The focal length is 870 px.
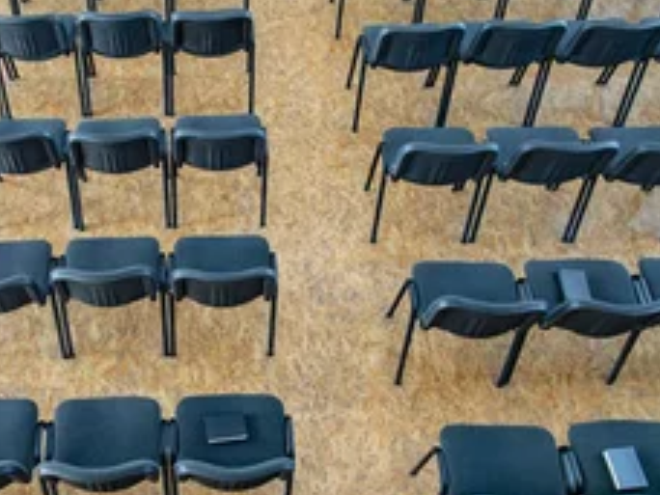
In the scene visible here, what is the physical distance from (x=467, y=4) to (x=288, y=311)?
3.26 metres

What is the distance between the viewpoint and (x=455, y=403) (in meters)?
4.49

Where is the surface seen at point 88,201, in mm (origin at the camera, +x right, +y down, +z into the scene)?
(-1484, -287, 5216)

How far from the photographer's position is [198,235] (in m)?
4.90

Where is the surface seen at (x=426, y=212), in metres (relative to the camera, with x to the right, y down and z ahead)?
(0.53, -0.18, 5.42)

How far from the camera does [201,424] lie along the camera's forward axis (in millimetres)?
3675

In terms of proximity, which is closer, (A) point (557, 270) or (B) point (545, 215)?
(A) point (557, 270)

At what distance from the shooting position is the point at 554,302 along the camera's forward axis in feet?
14.6

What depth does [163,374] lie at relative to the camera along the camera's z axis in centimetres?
439

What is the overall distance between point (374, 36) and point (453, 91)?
1.05m

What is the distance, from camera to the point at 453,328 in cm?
414

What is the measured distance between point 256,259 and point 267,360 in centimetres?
55

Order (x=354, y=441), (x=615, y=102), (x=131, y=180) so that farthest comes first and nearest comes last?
(x=615, y=102) > (x=131, y=180) > (x=354, y=441)

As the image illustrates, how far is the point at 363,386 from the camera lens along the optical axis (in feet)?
14.8

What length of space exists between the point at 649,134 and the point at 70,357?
3.40 meters

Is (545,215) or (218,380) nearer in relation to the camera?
(218,380)

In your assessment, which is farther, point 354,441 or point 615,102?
point 615,102

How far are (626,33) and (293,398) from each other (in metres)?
2.74

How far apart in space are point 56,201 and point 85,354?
1.22 metres

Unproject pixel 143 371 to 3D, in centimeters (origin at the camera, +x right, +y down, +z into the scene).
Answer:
(-97, 64, 438)

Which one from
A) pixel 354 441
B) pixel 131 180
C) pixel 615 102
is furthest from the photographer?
pixel 615 102

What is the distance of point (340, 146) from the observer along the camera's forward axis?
5.76 meters

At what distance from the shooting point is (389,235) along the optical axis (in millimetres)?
5248
